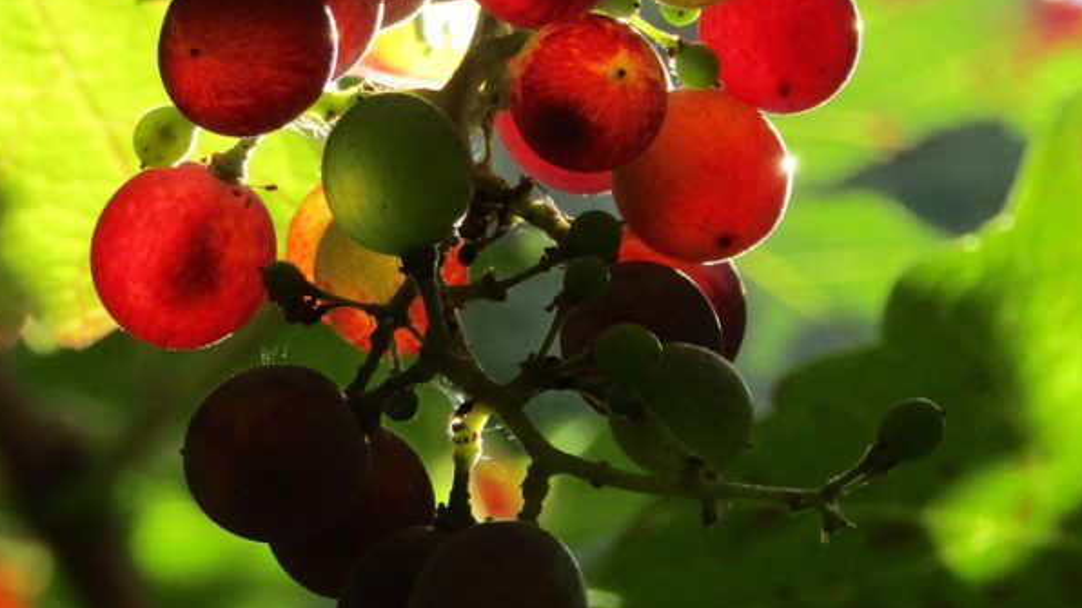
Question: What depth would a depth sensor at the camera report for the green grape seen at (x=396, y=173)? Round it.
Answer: Around 11 inches.

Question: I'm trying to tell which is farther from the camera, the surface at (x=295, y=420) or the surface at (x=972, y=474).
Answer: The surface at (x=972, y=474).

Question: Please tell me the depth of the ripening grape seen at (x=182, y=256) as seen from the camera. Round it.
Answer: Around 11 inches.

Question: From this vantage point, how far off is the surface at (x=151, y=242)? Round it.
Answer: Around 11 inches.

